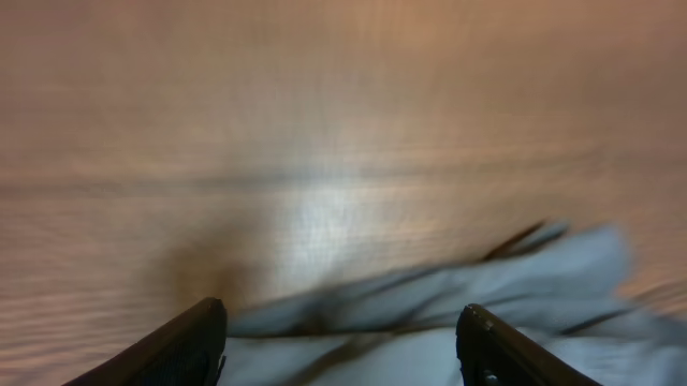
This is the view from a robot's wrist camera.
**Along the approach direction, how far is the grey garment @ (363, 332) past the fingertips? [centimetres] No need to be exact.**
Around 8 centimetres

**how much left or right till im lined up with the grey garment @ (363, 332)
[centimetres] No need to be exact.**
Right: 1 centimetre

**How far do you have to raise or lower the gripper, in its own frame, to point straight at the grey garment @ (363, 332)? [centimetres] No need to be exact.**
Down: 9 centimetres

